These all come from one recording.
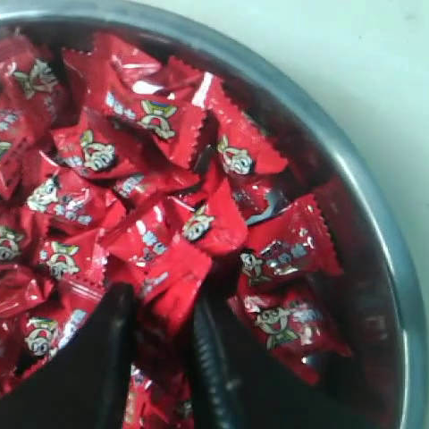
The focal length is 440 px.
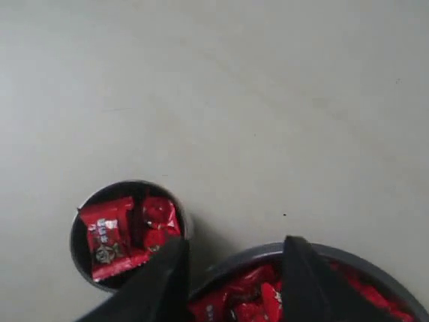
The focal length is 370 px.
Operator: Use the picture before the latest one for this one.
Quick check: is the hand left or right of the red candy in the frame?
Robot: left
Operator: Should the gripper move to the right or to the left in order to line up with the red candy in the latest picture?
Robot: left
